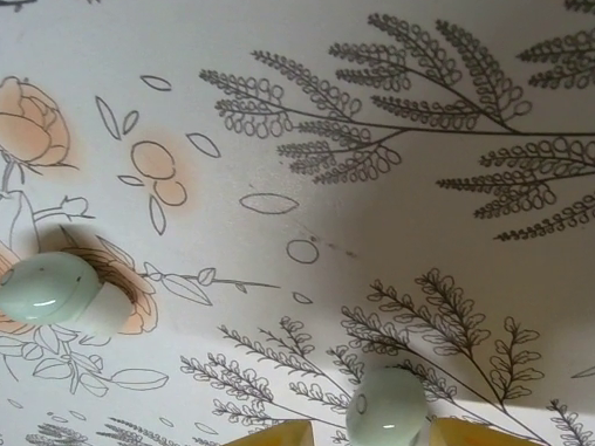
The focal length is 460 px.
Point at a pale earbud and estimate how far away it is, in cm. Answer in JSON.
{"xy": [52, 288], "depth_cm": 9.4}
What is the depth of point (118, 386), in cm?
13.0
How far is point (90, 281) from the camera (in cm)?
9.8
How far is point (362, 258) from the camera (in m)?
0.086
